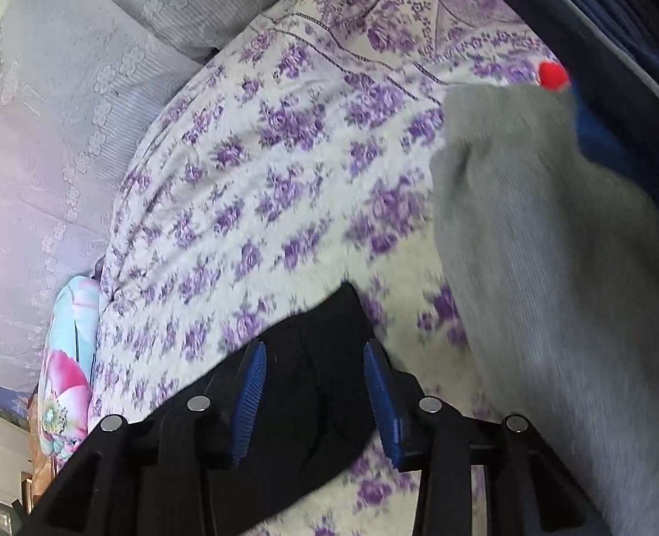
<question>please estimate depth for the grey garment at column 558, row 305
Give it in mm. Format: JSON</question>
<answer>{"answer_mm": 58}</answer>
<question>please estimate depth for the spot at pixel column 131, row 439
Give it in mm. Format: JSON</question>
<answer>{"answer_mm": 60}</answer>
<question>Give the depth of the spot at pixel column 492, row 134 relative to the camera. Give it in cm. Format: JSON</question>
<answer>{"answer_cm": 9.6}</answer>
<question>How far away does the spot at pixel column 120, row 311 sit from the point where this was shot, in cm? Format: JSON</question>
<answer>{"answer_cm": 51.1}</answer>
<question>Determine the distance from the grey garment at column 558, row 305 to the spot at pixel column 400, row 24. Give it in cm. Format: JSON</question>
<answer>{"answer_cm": 38.8}</answer>
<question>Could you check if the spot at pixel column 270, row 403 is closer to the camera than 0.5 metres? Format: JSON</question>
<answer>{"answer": true}</answer>
